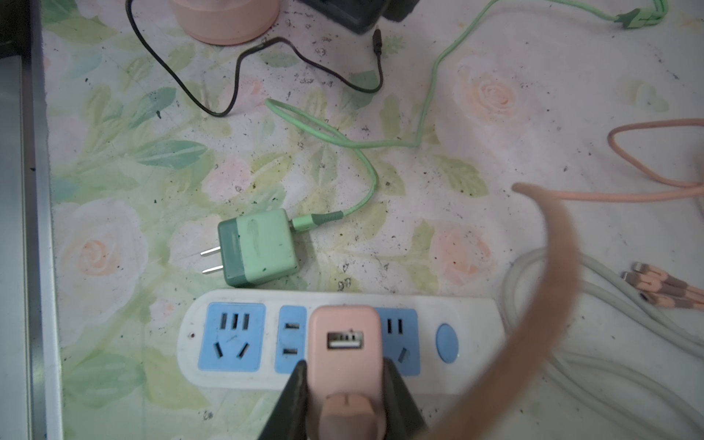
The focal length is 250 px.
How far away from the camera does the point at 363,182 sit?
203 millimetres

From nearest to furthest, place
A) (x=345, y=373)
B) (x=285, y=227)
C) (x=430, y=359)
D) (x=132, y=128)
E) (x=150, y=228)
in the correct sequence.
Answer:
(x=345, y=373) < (x=430, y=359) < (x=285, y=227) < (x=150, y=228) < (x=132, y=128)

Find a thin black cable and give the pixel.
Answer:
[237, 76]

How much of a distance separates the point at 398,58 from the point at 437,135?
0.087 meters

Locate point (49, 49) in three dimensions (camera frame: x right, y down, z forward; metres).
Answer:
(-0.268, -0.157, 0.225)

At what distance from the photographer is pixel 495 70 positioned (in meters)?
0.243

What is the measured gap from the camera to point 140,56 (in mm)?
227

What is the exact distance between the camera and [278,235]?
0.161 metres

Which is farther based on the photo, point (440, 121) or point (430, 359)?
point (440, 121)

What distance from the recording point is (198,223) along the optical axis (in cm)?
18.7

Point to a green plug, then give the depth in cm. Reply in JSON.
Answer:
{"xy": [259, 248], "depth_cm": 15.8}

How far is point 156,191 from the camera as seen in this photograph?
0.192 metres

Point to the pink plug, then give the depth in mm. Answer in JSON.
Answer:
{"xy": [345, 343], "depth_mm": 86}

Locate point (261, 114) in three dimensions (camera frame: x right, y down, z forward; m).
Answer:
(-0.074, -0.097, 0.216)

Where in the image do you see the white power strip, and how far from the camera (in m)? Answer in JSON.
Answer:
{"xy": [476, 335], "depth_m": 0.147}

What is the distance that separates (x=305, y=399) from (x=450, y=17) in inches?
13.48

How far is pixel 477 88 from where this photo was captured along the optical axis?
23.6 cm

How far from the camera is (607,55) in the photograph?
25.6 cm

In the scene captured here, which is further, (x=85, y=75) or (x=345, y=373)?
(x=85, y=75)

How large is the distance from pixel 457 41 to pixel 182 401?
36.4 centimetres

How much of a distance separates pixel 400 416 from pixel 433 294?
126 mm
